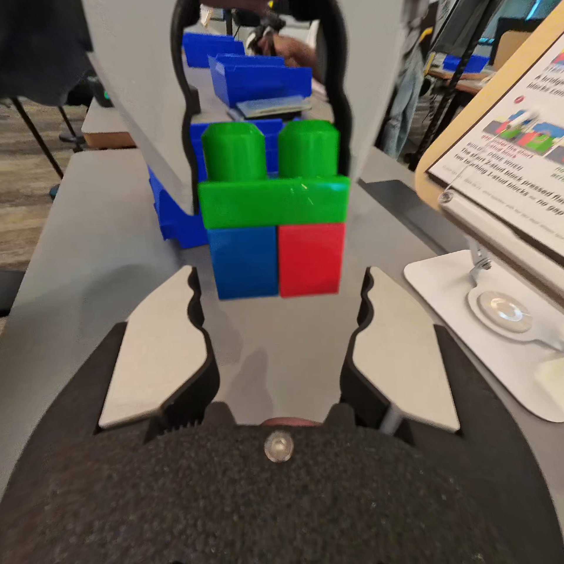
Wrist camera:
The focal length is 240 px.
(1) Find the distance between point (x=444, y=127) and the camera.
Solution: The distance from the camera to point (x=444, y=127) is 241.9 centimeters.
(2) What's the depth to point (x=161, y=132)?
Solution: Along the camera's viewing axis, point (x=161, y=132) is 8.1 centimeters out.
(3) Is point (x=348, y=275) or point (x=556, y=545) the nearer one?
Solution: When point (x=348, y=275) and point (x=556, y=545) are compared by distance to the camera, the closer is point (x=556, y=545).
(4) What is the Euclidean distance between point (x=161, y=132) and point (x=560, y=444)?
Solution: The distance from point (x=161, y=132) to point (x=560, y=444) is 39.1 centimeters.
